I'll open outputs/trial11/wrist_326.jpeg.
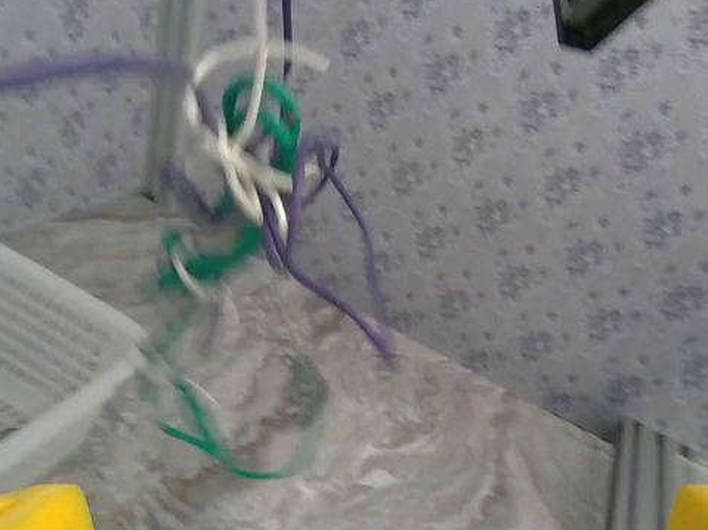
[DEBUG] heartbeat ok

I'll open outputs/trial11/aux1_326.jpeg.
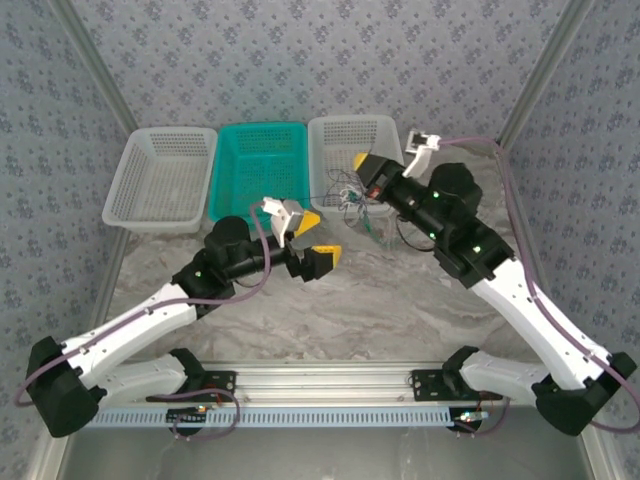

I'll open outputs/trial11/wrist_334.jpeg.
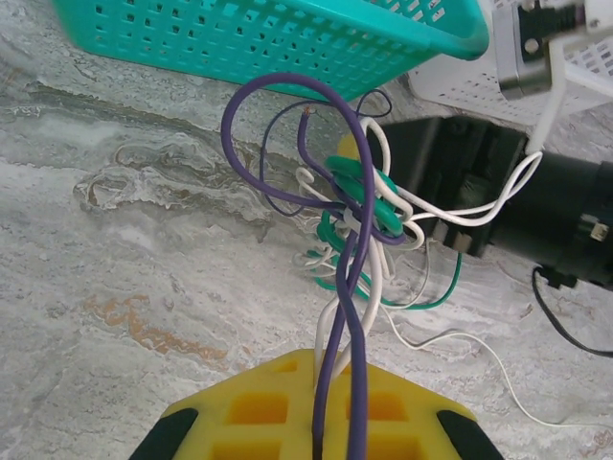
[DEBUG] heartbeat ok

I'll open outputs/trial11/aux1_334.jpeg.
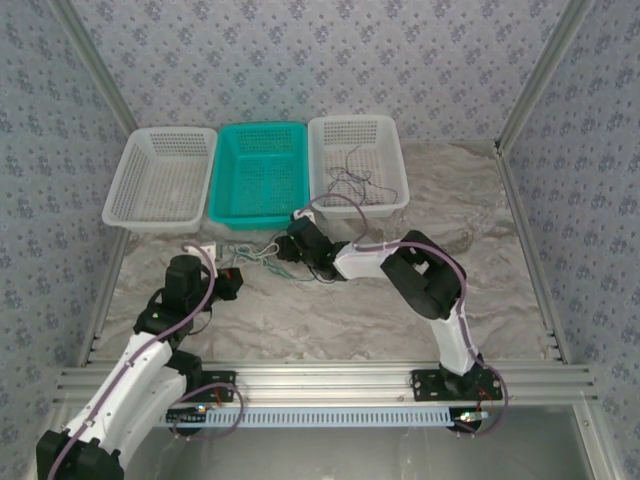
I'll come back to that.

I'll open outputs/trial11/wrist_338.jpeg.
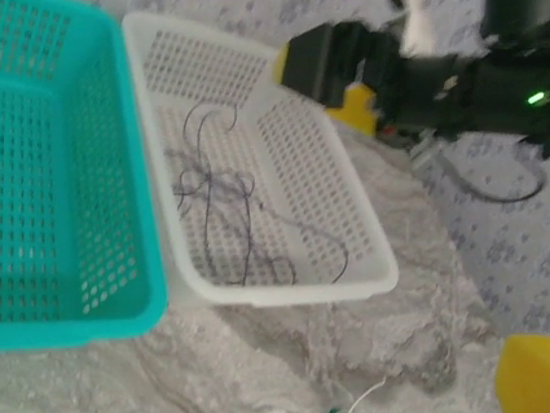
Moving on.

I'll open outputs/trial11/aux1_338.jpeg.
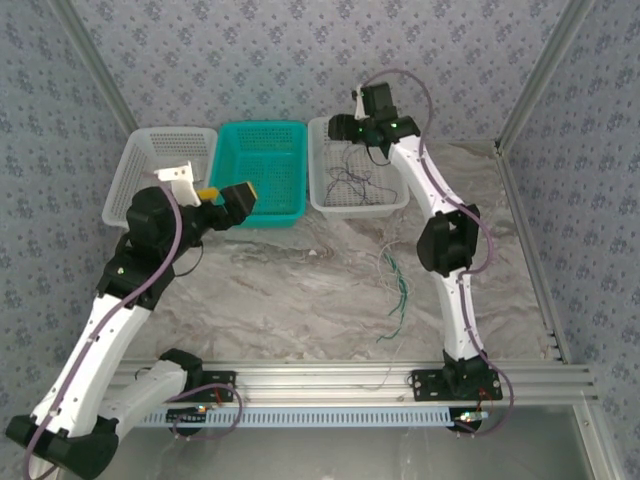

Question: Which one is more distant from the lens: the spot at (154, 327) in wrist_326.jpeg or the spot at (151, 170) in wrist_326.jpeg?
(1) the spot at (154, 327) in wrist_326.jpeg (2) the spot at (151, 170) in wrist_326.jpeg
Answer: (2) the spot at (151, 170) in wrist_326.jpeg

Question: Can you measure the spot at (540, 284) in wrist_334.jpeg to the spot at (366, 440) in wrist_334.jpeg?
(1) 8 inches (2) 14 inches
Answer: (2) 14 inches

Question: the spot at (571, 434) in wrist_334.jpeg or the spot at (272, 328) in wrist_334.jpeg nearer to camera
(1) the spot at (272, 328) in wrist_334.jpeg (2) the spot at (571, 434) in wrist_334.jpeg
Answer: (1) the spot at (272, 328) in wrist_334.jpeg

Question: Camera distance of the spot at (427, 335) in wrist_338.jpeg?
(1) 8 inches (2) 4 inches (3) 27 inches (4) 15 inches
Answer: (3) 27 inches

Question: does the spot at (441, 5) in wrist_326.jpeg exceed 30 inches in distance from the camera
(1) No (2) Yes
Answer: (1) No

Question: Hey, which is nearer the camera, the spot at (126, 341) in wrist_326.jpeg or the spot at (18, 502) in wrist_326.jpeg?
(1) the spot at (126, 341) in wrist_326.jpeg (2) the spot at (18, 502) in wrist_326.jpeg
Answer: (2) the spot at (18, 502) in wrist_326.jpeg

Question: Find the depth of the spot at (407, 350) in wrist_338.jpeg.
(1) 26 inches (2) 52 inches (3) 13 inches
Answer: (1) 26 inches

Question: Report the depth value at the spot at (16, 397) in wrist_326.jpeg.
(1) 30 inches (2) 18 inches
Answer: (2) 18 inches

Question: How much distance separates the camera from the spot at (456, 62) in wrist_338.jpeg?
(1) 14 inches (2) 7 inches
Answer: (1) 14 inches

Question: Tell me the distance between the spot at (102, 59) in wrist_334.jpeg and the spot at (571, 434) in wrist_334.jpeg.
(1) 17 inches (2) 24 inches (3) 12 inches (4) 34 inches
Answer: (1) 17 inches

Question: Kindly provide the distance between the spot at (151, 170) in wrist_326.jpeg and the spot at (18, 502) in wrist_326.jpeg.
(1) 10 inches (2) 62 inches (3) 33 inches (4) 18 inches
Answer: (3) 33 inches

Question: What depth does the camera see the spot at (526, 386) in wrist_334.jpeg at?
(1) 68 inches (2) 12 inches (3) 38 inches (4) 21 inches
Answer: (2) 12 inches

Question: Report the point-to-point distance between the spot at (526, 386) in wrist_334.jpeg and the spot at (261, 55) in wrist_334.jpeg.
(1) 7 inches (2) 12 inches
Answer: (2) 12 inches

